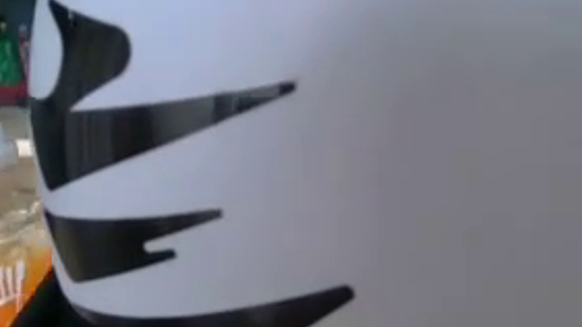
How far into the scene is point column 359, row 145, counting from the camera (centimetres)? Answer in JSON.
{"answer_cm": 5.6}
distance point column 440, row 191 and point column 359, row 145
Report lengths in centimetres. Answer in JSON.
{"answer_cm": 0.8}
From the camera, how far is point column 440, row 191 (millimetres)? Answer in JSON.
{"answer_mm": 58}
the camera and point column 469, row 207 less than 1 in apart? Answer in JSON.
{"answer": false}
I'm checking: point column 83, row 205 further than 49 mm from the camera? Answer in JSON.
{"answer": true}
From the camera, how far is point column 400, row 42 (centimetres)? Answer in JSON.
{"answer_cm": 5.4}
